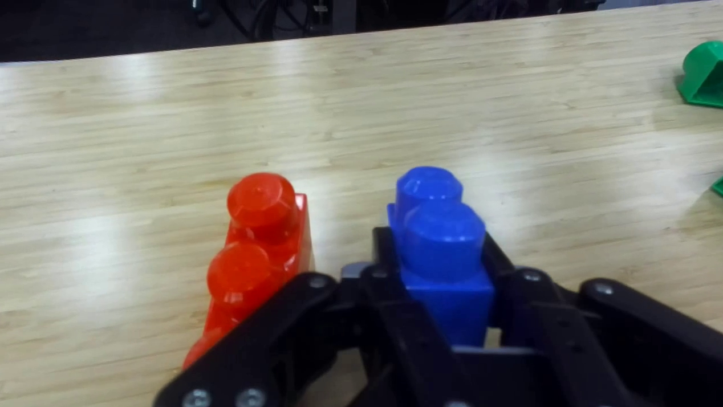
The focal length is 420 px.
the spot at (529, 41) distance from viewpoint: 31.7 cm
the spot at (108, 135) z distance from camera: 24.5 cm
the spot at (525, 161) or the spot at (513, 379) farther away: the spot at (525, 161)
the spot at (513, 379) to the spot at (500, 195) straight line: 15.2 cm
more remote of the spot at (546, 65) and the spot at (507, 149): the spot at (546, 65)
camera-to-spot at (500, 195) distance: 22.7 cm
